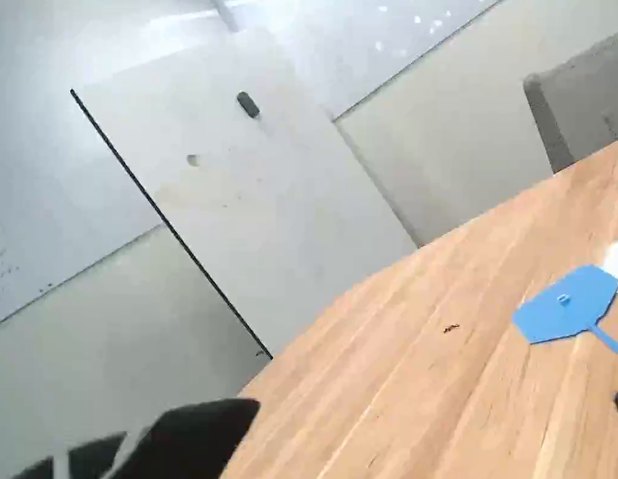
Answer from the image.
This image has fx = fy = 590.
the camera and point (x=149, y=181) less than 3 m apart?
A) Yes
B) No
A)

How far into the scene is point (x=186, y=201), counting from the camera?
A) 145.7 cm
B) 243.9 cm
B)

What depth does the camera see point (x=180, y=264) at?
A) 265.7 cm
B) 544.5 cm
A)

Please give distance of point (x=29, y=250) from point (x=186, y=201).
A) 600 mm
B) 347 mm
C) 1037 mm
A)

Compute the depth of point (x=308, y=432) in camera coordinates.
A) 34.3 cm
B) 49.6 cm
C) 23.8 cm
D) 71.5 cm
D)

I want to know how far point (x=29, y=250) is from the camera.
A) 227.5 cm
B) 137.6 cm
A)

